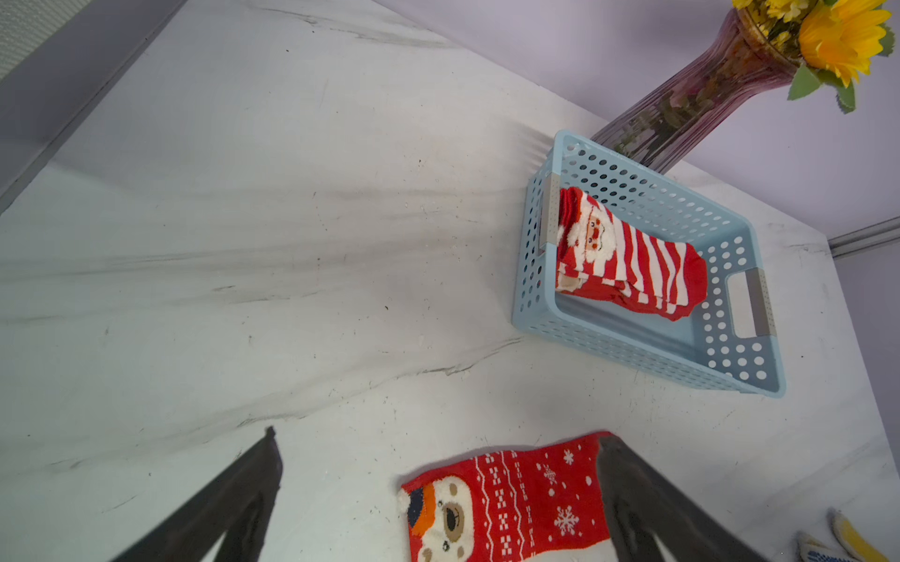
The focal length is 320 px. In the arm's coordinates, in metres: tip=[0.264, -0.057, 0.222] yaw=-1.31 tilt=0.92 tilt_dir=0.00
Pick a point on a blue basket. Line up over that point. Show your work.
Blue basket: at (748, 364)
Spot straight below the gripper: (367, 434)
Error right in the picture: about 0.415 m
Error up in the picture: about 0.066 m
Picture right, in the arm's axes = (cos(yaw), sin(yaw)) = (cos(-1.31), sin(-1.31)) = (0.258, -0.966)
Picture up, in the arm's axes = (-sin(yaw), cos(yaw)) = (0.966, 0.258)
Move = error right * picture right + error up * picture up = 0.415 * (0.258, -0.966) + 0.066 * (0.966, 0.258) = (0.171, -0.384) m
Target = tip + move = (0.264, -0.057) + (0.171, -0.384) = (0.435, -0.441) m
Length of the move = sqrt(0.171^2 + (-0.384)^2) = 0.420 m
Already lined up (within 0.02 m)? 0.420 >= 0.02, so no
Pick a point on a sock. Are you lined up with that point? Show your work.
Sock: at (507, 506)
Spot straight below the gripper: (367, 434)
Error right in the picture: about 0.125 m
Error up in the picture: about -0.055 m
Picture right, in the arm's axes = (cos(yaw), sin(yaw)) = (cos(-1.31), sin(-1.31)) = (0.258, -0.966)
Picture up, in the arm's axes = (-sin(yaw), cos(yaw)) = (0.966, 0.258)
Move = error right * picture right + error up * picture up = 0.125 * (0.258, -0.966) + (-0.055) * (0.966, 0.258) = (-0.021, -0.135) m
Target = tip + move = (0.264, -0.057) + (-0.021, -0.135) = (0.243, -0.192) m
Length of the move = sqrt((-0.021)^2 + (-0.135)^2) = 0.137 m
Lined up (within 0.02 m)? 0.137 >= 0.02, so no
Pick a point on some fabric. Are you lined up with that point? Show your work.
Fabric: at (635, 270)
Spot straight below the gripper: (367, 434)
Error right in the picture: about 0.280 m
Error up in the picture: about 0.158 m
Picture right, in the arm's axes = (cos(yaw), sin(yaw)) = (cos(-1.31), sin(-1.31)) = (0.258, -0.966)
Picture up, in the arm's axes = (-sin(yaw), cos(yaw)) = (0.966, 0.258)
Move = error right * picture right + error up * picture up = 0.280 * (0.258, -0.966) + 0.158 * (0.966, 0.258) = (0.225, -0.230) m
Target = tip + move = (0.264, -0.057) + (0.225, -0.230) = (0.489, -0.287) m
Length of the move = sqrt(0.225^2 + (-0.230)^2) = 0.322 m
Lined up (within 0.02 m)? 0.322 >= 0.02, so no
